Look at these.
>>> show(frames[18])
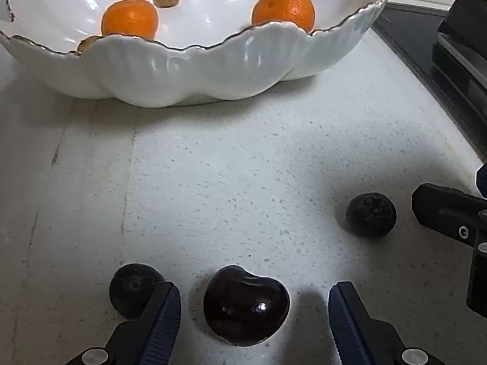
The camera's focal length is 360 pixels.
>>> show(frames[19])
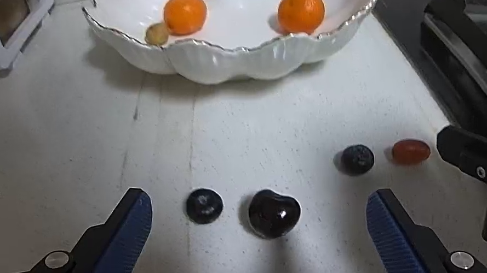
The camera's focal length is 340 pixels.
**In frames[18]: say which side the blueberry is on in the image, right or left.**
left

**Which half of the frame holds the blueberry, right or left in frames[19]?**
right

